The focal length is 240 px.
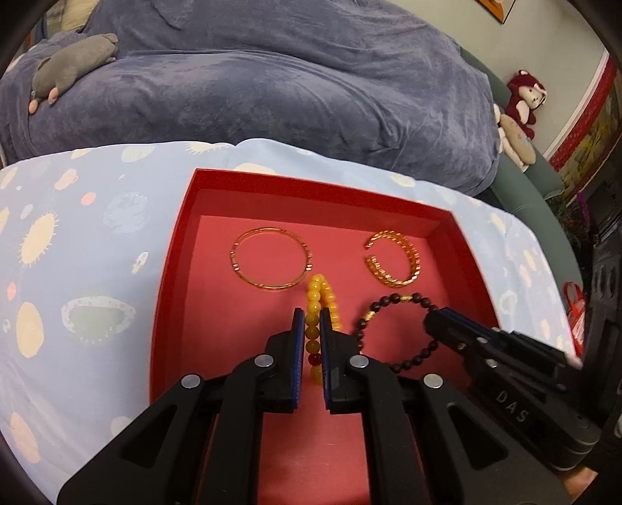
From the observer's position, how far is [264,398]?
0.063 metres

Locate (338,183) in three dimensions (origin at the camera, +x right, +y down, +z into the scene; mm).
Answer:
(30, -76, 255)

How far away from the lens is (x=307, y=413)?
0.416ft

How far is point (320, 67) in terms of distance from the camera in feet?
2.334

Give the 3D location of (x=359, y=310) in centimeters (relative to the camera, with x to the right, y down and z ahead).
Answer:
(3.7, 4.4, 17.9)

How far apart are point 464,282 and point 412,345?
8.2 centimetres

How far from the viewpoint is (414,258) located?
0.717 feet

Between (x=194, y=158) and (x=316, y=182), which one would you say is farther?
(x=194, y=158)

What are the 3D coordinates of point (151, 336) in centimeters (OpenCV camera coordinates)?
(-10.5, 5.5, 12.4)

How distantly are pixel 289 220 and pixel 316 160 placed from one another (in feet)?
0.340

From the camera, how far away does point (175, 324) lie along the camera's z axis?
4.63 inches

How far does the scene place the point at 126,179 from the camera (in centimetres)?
18.2

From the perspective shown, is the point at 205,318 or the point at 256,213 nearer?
the point at 205,318

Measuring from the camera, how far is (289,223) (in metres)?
0.204

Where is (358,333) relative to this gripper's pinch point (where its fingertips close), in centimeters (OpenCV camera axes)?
(3.4, 2.3, 3.3)

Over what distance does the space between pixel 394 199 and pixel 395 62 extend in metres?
1.042

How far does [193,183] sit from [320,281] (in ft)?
0.353

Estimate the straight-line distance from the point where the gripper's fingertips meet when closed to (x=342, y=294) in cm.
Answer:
5.7

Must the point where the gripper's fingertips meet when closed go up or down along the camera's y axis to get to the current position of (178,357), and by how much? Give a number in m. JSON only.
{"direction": "down", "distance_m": 0.028}

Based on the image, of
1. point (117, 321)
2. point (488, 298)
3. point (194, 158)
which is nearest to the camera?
point (117, 321)

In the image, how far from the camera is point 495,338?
0.113 metres

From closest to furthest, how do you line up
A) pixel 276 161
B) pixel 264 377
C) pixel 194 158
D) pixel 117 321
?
pixel 264 377 < pixel 117 321 < pixel 194 158 < pixel 276 161

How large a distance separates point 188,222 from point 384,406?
151 mm

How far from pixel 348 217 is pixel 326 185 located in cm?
4.3

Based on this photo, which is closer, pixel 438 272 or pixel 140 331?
pixel 140 331

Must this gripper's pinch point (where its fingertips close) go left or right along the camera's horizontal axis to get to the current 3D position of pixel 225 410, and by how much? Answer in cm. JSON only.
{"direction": "left", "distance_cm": 2.3}

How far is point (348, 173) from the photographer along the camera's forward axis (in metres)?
0.271
